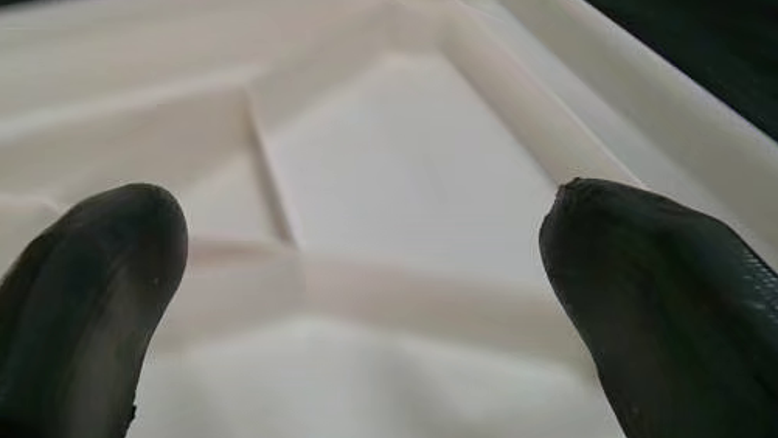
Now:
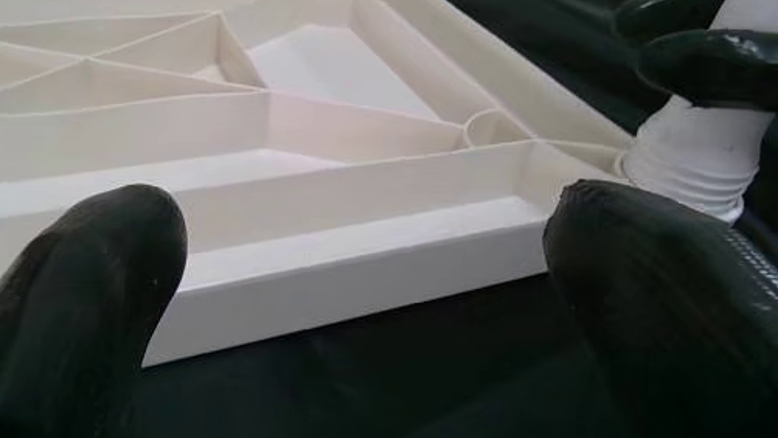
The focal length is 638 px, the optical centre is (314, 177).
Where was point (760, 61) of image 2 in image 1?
out of view
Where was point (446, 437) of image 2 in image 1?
out of view
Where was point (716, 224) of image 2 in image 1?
on the gripper
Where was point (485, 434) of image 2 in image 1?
out of view
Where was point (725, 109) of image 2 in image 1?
out of view
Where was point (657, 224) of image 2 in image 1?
on the gripper
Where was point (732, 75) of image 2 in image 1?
out of view
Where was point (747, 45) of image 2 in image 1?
out of view
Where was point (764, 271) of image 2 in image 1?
on the gripper
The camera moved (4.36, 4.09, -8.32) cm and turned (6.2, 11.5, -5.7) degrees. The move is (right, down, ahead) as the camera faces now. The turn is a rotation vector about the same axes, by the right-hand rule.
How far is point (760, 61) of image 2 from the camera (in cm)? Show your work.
In image 1: out of view, so can't triangulate
Estimated depth ≈ 23.6 cm
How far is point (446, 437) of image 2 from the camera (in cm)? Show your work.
In image 1: out of view, so can't triangulate
Estimated depth ≈ 21.9 cm
